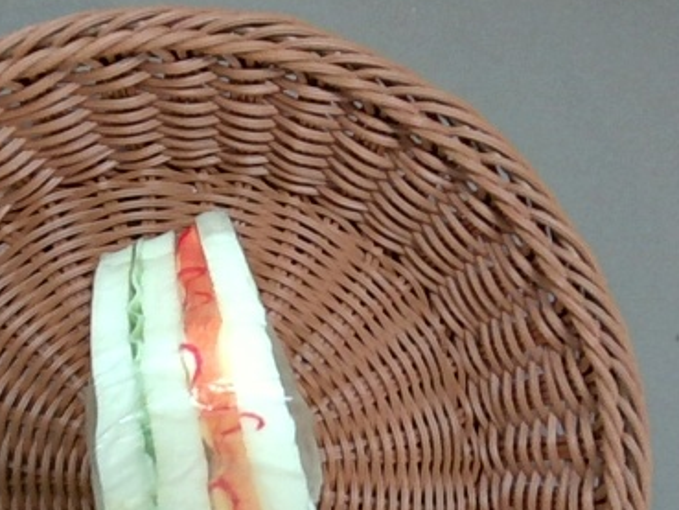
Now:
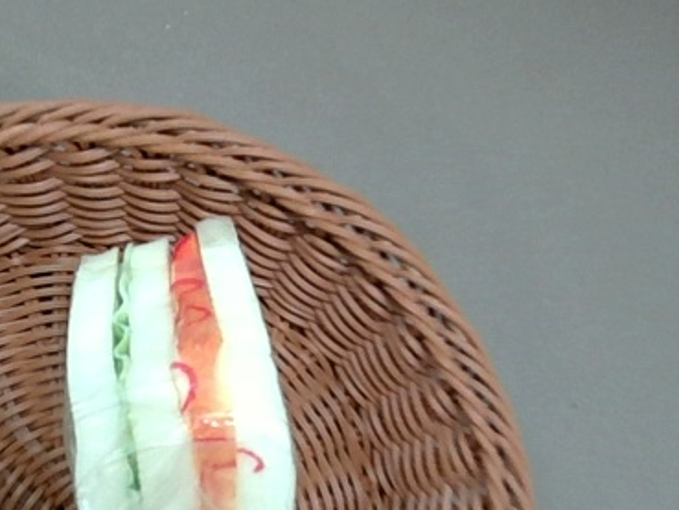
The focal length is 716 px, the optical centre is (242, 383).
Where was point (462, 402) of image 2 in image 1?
[575, 322]
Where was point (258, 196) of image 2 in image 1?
[360, 107]
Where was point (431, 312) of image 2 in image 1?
[542, 227]
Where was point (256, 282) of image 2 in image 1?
[350, 205]
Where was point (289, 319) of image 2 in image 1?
[384, 244]
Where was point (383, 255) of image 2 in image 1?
[492, 168]
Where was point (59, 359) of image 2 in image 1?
hidden
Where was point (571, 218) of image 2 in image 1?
[677, 139]
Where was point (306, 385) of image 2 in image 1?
[400, 313]
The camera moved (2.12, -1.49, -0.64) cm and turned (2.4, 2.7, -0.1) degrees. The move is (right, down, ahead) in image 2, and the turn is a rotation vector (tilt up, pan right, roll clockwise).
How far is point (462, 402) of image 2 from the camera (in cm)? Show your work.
Same point in image 1: (575, 322)
Lens distortion: small
With the camera's turn undone = (575, 322) rotated by (-2.4, -2.7, 0.1) degrees = (534, 354)
Shift in x = 534 - 462 = 72 px
Pixels from centre = 534 - 242 = 292 px
Depth = (focal length * move right - pixels from centre * move ahead) / shift = (716 * 2.12 - 292 * (-0.64)) / 72 = (1517.92 - (-186.88)) / 72 = 1704.8 / 72 = 23.7 cm
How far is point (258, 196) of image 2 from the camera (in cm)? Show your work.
Same point in image 1: (360, 107)
Lens distortion: small
With the camera's turn undone = (360, 107) rotated by (-2.4, -2.7, 0.1) degrees = (325, 143)
Shift in x = 325 - 258 = 67 px
Pixels from centre = 325 - 242 = 83 px
Depth = (focal length * move right - pixels from centre * move ahead) / shift = (716 * 2.12 - 83 * (-0.64)) / 67 = (1517.92 - (-53.12)) / 67 = 1571.04 / 67 = 23.4 cm
